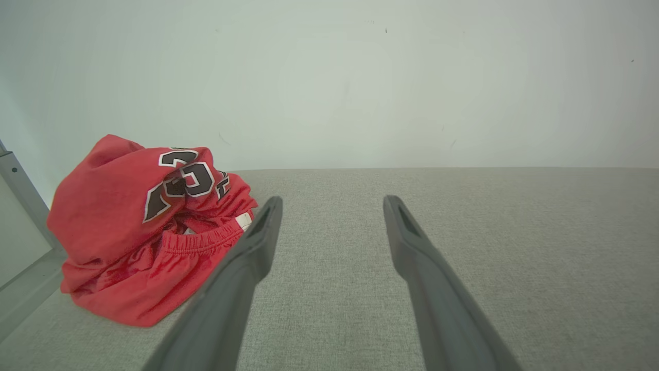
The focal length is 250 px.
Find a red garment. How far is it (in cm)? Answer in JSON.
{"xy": [140, 194], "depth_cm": 21.9}
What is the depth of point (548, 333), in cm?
18.9
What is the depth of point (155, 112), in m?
0.601
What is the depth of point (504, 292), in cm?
22.0
